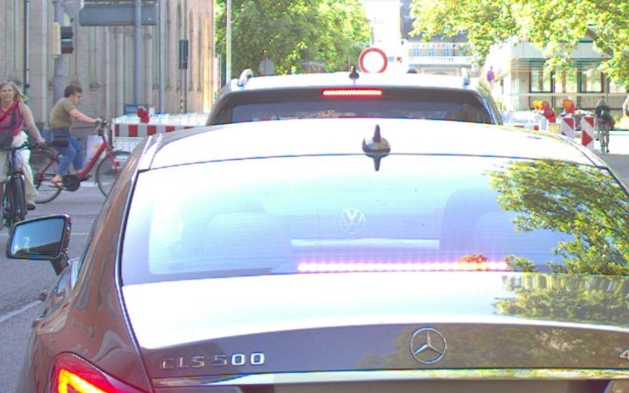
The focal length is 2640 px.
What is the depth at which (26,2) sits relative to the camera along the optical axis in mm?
54309

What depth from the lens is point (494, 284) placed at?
6.15 meters

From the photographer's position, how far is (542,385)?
5723 millimetres

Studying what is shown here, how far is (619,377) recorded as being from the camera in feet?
18.8

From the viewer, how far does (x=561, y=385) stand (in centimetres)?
572

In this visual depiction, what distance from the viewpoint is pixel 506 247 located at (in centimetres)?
668

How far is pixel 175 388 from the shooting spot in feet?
18.9
